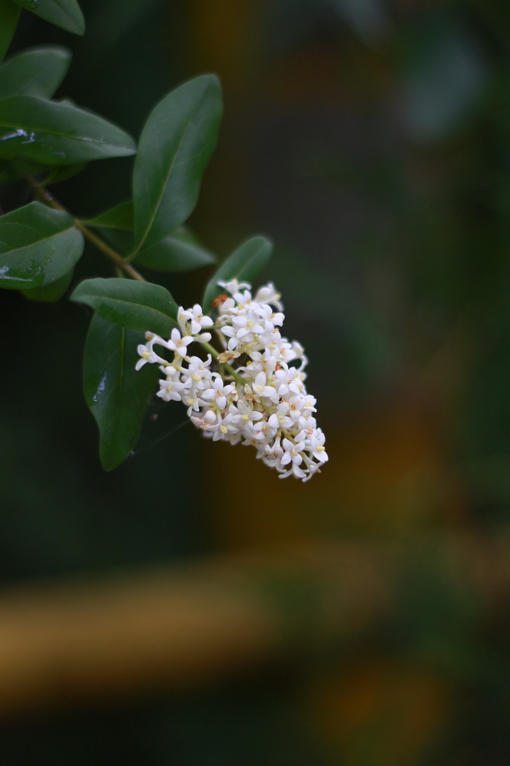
Guess how far the plant stem near (86, 232) is from the lens.
A: 25.0cm B: 53.2cm
Answer: A
What's the z-distance of pixel (287, 434) from the camera?
A: 24.0cm B: 15.4cm C: 9.9cm D: 6.3cm
Answer: A
Let me know the depth of the green leaf near (174, 157).
A: 25.6cm B: 12.1cm
Answer: A
Let me check the distance from the green leaf near (174, 157) to the plant stem near (86, 232).
A: 2.9cm B: 1.4cm
Answer: A
Depth estimate for pixel (185, 192), please.
A: 36.6cm B: 25.9cm C: 18.4cm
Answer: B
Guess how far the wildflower sprig near (244, 388) is from the lens.
A: 7.1cm B: 23.8cm C: 43.7cm D: 13.0cm
Answer: B
Where along the depth axis is pixel (129, 421), counting from the camera?
A: 23.8cm B: 16.2cm
Answer: A
